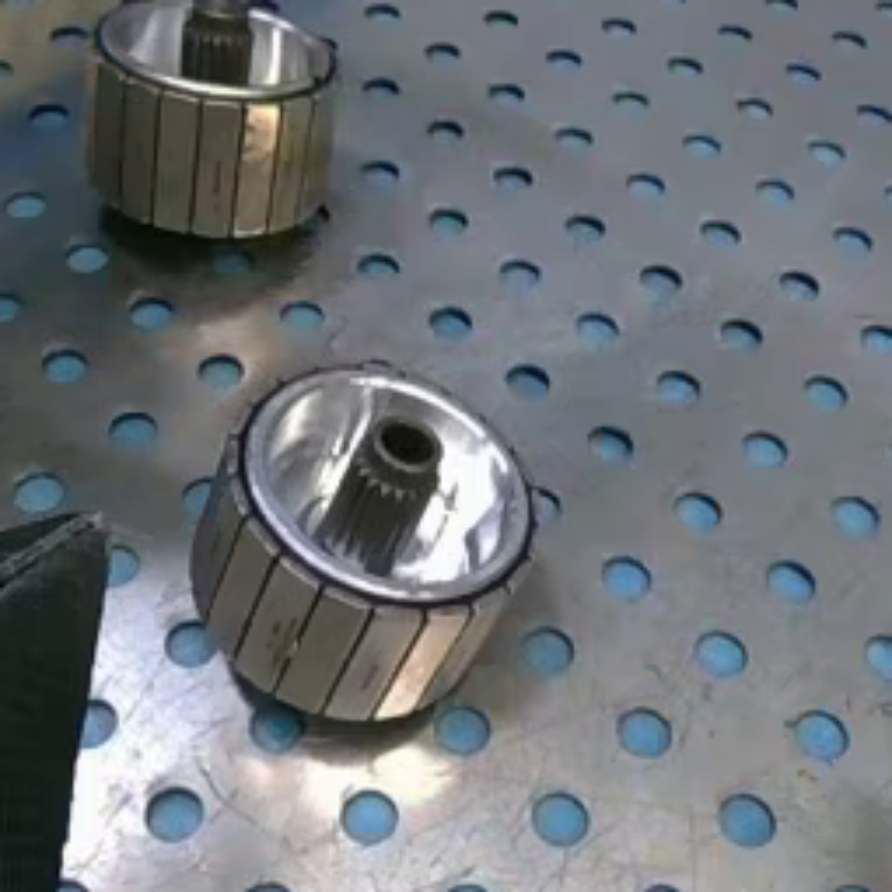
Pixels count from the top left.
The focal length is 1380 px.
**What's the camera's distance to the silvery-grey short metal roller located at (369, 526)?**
14.6 centimetres

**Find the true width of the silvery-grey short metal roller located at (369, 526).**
3.3 centimetres

